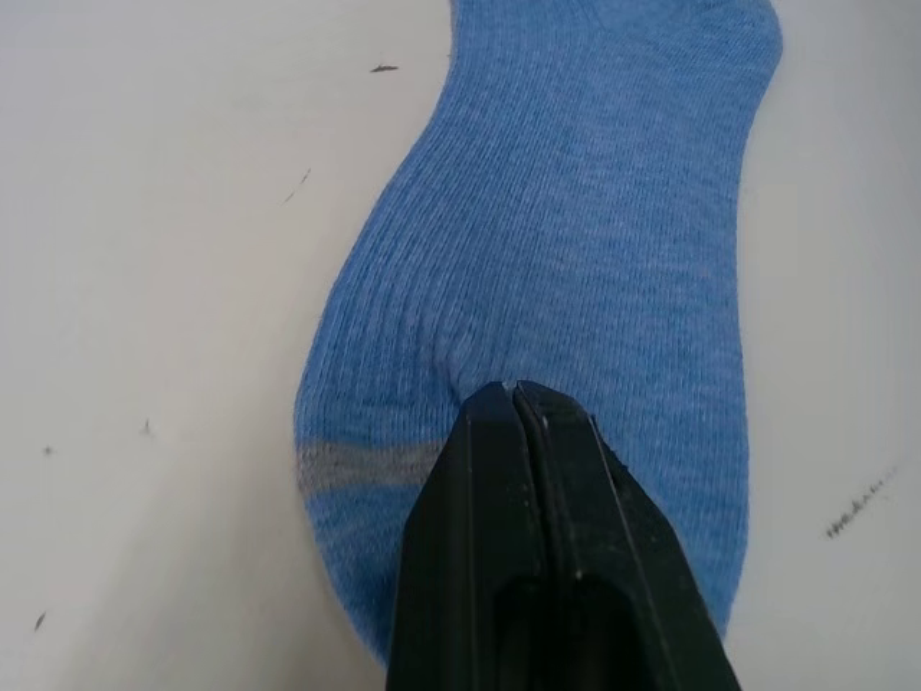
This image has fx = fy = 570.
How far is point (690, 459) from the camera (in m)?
0.09
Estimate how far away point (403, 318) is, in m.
0.10
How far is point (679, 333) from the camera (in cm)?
10.4
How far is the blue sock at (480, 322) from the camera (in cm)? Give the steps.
Real span ≈ 7.7 cm
Endpoints: (325, 312), (739, 340)
Apparent span = sqrt((739 - 325)^2 + (340 - 312)^2) = 415 px
Distance = focal length * real span / apparent span = 570 * 7.7 / 415 = 10.6 cm
